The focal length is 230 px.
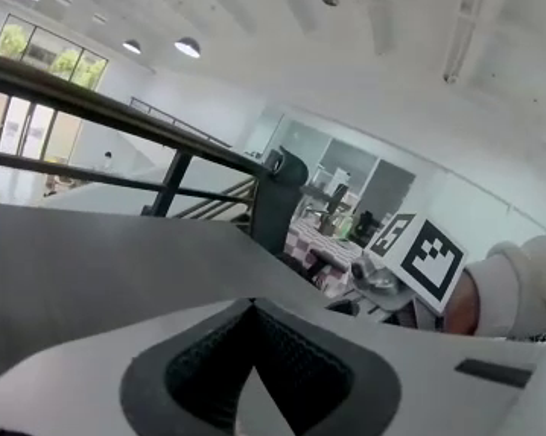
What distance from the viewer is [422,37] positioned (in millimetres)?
2354

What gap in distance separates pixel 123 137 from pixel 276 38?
5.24m

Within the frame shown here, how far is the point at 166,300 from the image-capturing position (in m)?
0.40

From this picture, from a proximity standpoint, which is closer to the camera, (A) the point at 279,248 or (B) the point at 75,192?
(A) the point at 279,248

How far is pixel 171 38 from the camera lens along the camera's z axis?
5073mm

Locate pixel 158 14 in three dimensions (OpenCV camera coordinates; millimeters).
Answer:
(-2856, -5176, 4049)

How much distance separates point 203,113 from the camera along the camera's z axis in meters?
5.01

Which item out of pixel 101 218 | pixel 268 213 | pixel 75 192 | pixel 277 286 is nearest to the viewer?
pixel 101 218

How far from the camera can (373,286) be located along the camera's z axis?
21.8 centimetres

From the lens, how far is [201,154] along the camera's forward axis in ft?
2.85

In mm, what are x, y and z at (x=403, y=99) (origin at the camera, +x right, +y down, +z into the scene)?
(2099, -1790, 3083)

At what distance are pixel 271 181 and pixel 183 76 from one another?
6.09 m

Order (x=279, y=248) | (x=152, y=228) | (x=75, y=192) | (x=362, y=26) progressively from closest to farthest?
(x=152, y=228) < (x=279, y=248) < (x=75, y=192) < (x=362, y=26)

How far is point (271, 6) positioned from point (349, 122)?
8.696 ft

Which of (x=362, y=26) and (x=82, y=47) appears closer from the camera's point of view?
(x=362, y=26)

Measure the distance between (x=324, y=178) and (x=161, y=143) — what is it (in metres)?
5.02

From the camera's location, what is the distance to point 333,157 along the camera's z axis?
209.79 inches

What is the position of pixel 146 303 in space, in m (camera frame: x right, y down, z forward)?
(-0.217, 0.156, 0.363)

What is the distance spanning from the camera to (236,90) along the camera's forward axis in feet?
15.25

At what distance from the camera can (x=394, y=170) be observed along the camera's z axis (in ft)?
15.80

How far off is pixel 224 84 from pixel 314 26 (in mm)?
2409

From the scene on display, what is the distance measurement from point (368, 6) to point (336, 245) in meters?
3.06

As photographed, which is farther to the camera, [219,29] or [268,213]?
[219,29]
